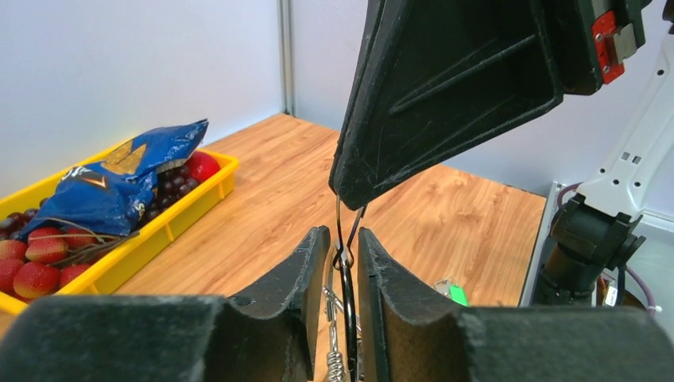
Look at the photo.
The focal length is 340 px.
> what's the real distance the spot at pixel (x=381, y=161) to the spot at pixel (x=409, y=229)
(Unit: centimetres) Roughly is fine.
48 cm.
> I want to know how far the spot at pixel (x=571, y=211) is from the camera. (Unit: centimetres) Roughly is fine.
42 cm.
> Please give distance of the spot at pixel (x=453, y=34) from the spot at pixel (x=555, y=204). (Unit: centimetres) Roughly is fine.
69 cm.
> Need depth of the spot at pixel (x=555, y=204) from the camera. (Unit: centimetres) Roughly is fine.
68 cm.
> I wonder if the spot at pixel (x=56, y=51) is further away from the camera than the spot at pixel (x=424, y=60).
Yep.
> How far away from the viewer does the spot at pixel (x=409, y=229) sit (centimetres)? Roughly is fine.
59 cm.
> Depth estimate for the spot at pixel (x=453, y=34), please. (Unit: centimetres) Roughly is fine.
11 cm.
